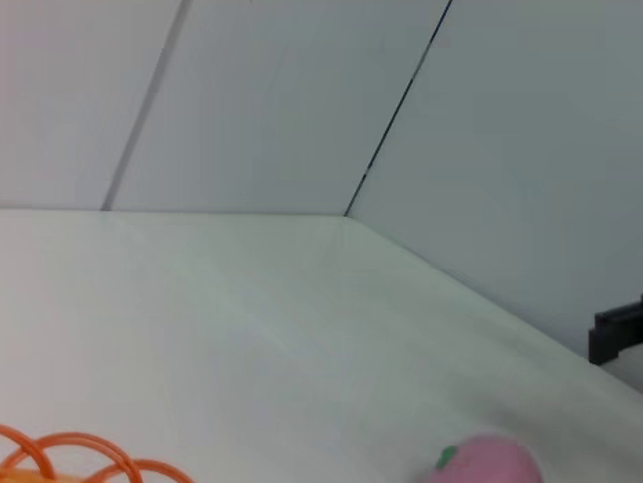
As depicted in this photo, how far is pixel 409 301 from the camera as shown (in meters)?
0.802

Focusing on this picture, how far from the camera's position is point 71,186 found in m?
0.613

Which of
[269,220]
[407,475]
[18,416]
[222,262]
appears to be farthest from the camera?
[269,220]

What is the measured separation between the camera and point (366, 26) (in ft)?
2.796

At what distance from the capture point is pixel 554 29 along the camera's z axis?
939 mm

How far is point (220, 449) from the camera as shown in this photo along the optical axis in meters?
0.417

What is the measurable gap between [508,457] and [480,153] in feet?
1.910

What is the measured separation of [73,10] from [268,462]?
313 millimetres

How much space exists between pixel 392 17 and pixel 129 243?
1.387 feet

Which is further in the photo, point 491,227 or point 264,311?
point 491,227

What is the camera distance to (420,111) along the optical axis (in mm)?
1005

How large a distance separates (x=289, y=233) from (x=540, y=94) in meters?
0.337

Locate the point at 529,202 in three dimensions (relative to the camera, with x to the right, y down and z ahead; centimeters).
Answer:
(23.4, -4.4, 94.5)

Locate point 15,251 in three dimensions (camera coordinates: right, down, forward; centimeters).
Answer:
(-18.7, 0.6, 51.9)

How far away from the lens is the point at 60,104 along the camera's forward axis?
56.8cm

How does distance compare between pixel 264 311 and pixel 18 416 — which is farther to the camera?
pixel 264 311

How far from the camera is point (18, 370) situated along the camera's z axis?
1.322 feet

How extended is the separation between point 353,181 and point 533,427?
43.0 centimetres

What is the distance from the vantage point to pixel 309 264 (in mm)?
771

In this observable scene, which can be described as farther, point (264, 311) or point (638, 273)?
point (638, 273)

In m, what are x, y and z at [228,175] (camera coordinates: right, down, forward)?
(-0.085, -0.060, 0.770)

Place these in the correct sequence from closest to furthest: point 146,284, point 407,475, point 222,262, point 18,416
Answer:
point 18,416 → point 407,475 → point 146,284 → point 222,262

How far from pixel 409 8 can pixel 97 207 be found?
43.7 centimetres
